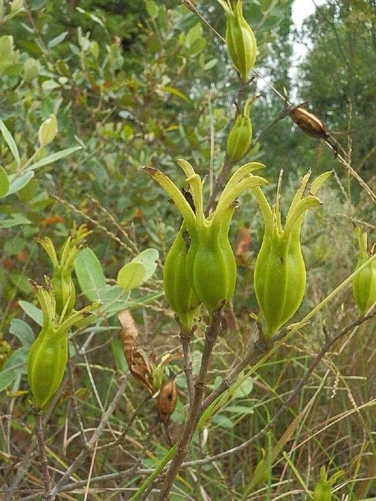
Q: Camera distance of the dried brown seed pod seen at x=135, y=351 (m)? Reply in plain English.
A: The camera sees the dried brown seed pod seen at x=135, y=351 at a depth of 0.284 meters.
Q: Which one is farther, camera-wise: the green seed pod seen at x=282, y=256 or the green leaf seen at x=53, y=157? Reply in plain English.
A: Of the green seed pod seen at x=282, y=256 and the green leaf seen at x=53, y=157, the one sitting further away is the green leaf.
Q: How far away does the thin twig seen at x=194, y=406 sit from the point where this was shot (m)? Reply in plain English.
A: The camera is separated from the thin twig seen at x=194, y=406 by 0.212 meters.
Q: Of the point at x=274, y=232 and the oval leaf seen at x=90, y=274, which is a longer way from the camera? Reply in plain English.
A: Checking the point at x=274, y=232 against the oval leaf seen at x=90, y=274, the farther from the camera turns out to be the oval leaf seen at x=90, y=274.
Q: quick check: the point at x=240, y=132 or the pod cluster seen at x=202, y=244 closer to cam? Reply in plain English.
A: Between the point at x=240, y=132 and the pod cluster seen at x=202, y=244, the one that comes first in depth is the pod cluster seen at x=202, y=244.
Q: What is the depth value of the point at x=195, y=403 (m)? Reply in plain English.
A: Looking through the camera, the point at x=195, y=403 is about 0.212 meters away.
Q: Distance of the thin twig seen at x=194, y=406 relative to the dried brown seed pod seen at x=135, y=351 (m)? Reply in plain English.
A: The straight-line distance between the dried brown seed pod seen at x=135, y=351 and the thin twig seen at x=194, y=406 is 0.074 meters.
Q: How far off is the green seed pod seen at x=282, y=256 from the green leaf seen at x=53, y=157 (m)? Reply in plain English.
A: A string stretched from the green leaf seen at x=53, y=157 to the green seed pod seen at x=282, y=256 would measure 0.153 meters.
